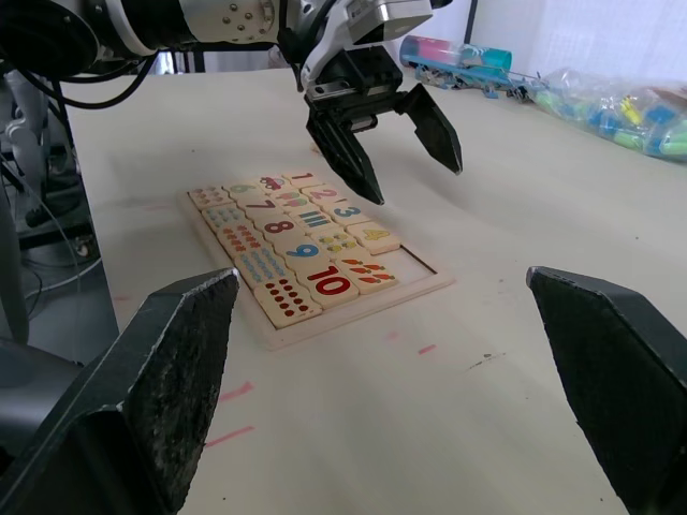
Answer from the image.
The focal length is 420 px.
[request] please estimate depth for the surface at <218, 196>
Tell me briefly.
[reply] Estimated at 13.5 inches.
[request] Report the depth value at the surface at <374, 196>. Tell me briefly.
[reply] It's about 11.0 inches away.
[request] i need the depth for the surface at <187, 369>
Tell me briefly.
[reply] Around 2.8 inches.
